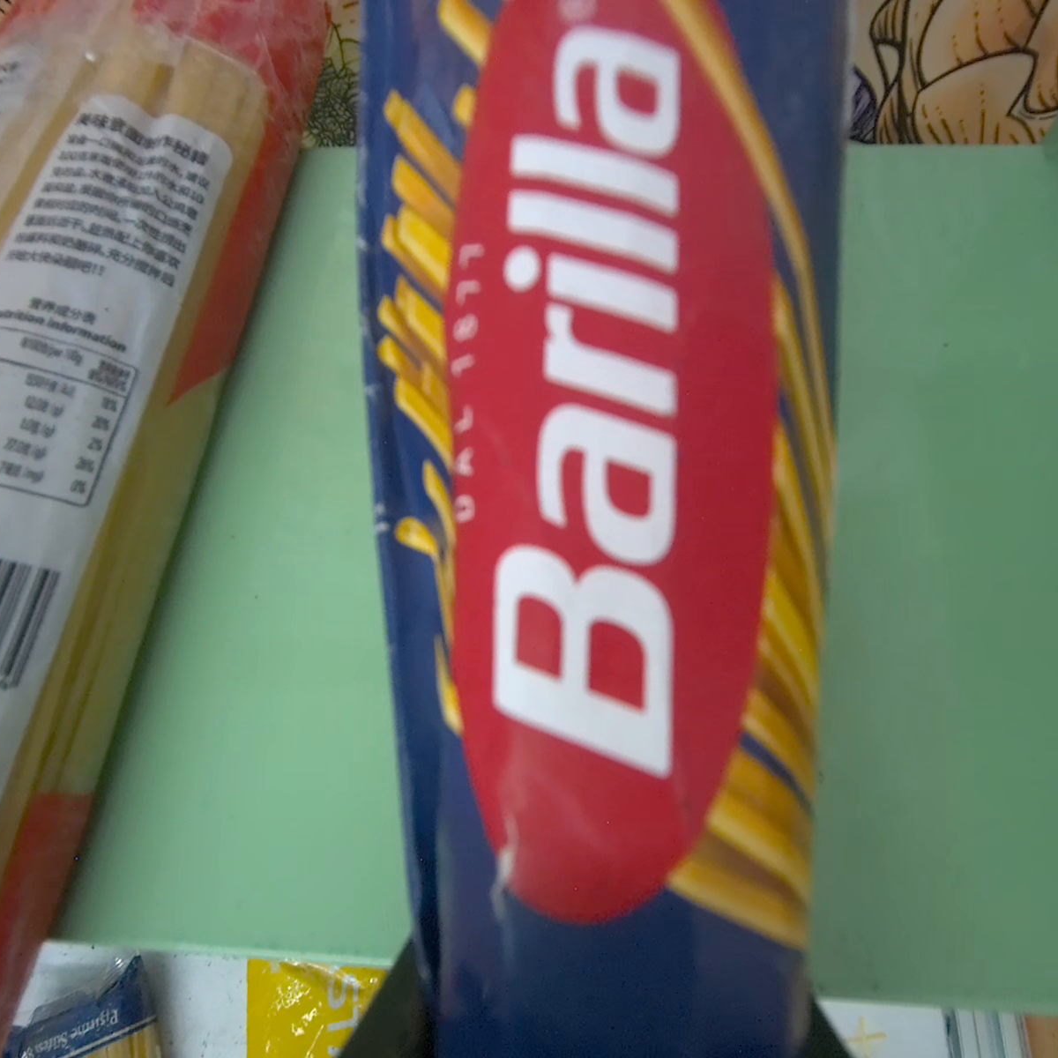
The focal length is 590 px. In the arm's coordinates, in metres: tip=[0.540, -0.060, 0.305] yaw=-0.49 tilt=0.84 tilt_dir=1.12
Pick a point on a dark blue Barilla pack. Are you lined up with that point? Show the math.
Dark blue Barilla pack: at (613, 512)
Going straight down, the gripper lands at: (588, 887)
Offset right in the image ≈ 0.005 m
Offset up in the image ≈ 0.037 m
Image right, in the arm's axes = (cos(yaw), sin(yaw)) = (cos(-0.49), sin(-0.49)) = (0.882, -0.471)
Image up, in the arm's axes = (-sin(yaw), cos(yaw)) = (0.471, 0.882)
Move = offset right * image right + offset up * image up = 0.005 * (0.882, -0.471) + 0.037 * (0.471, 0.882) = (0.022, 0.030) m
New position = tip + move = (0.540, -0.060) + (0.022, 0.030) = (0.562, -0.030) m
Length of the move = sqrt(0.022^2 + 0.030^2) = 0.037 m
Lined up (within 0.02 m)? 0.037 >= 0.02, so no
